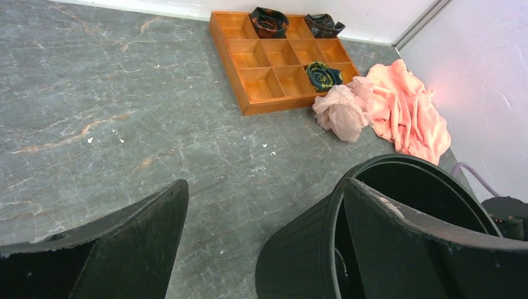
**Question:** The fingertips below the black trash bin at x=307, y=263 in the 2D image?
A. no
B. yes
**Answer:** A

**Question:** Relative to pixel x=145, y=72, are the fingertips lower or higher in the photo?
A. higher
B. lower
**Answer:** B

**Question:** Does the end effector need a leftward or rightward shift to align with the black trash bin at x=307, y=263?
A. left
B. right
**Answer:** B

